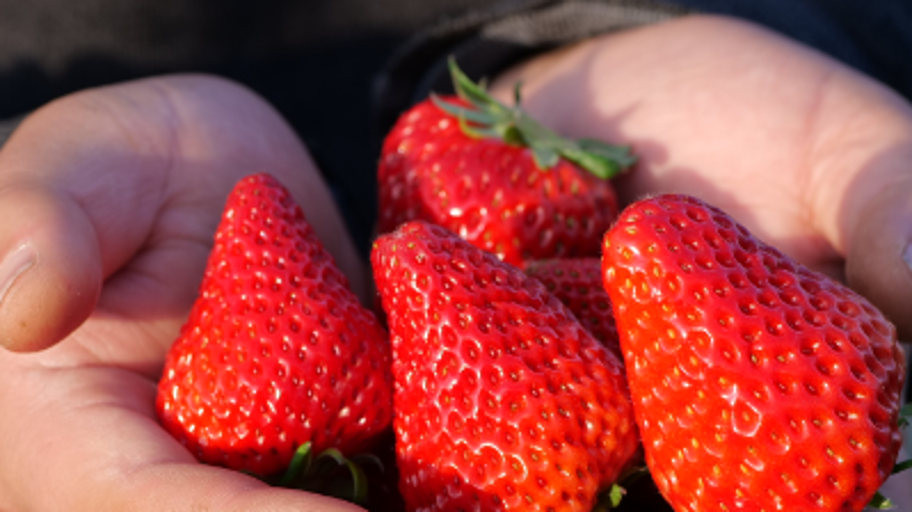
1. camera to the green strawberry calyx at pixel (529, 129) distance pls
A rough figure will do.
Roughly 32 cm
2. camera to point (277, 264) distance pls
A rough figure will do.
Roughly 29 cm
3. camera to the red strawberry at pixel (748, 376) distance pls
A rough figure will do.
Roughly 27 cm
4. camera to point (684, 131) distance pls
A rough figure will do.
Roughly 33 cm
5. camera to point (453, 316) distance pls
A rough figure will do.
Roughly 28 cm
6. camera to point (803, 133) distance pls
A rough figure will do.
Roughly 31 cm
